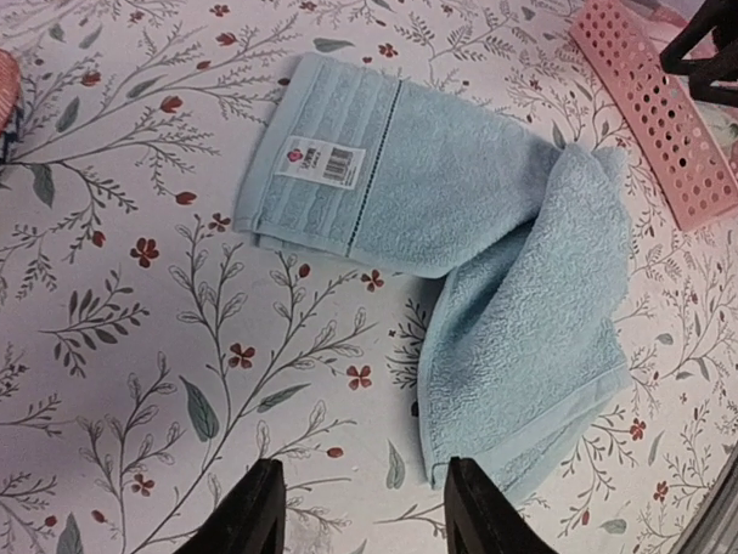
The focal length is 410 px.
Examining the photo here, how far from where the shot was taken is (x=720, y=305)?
31.8cm

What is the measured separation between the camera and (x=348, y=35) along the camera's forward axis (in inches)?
11.51

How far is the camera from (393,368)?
0.221 meters

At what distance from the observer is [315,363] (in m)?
0.211

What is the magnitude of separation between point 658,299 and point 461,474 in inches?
12.03

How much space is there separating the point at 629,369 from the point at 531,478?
0.116m

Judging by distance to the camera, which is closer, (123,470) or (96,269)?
(123,470)

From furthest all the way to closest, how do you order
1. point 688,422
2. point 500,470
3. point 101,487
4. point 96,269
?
point 688,422 > point 500,470 > point 96,269 > point 101,487

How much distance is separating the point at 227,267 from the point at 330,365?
2.97 inches

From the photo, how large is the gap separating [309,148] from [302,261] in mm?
69

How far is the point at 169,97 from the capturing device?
23.7cm

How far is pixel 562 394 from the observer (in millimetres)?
238

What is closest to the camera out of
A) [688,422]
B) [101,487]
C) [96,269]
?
[101,487]

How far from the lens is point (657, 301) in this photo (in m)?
0.290

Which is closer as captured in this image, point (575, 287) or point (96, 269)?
point (96, 269)

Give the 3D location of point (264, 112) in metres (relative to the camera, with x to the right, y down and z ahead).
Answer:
(-0.068, -0.108, 0.251)

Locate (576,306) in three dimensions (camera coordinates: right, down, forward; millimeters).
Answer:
(121, 18, 220)

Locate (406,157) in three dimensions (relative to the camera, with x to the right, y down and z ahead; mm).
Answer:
(24, -75, 253)

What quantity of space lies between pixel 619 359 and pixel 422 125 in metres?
0.217

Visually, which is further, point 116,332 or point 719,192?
point 719,192

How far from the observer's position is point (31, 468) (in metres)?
0.152

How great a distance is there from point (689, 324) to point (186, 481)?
1.317 feet

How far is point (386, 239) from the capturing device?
22.7 cm
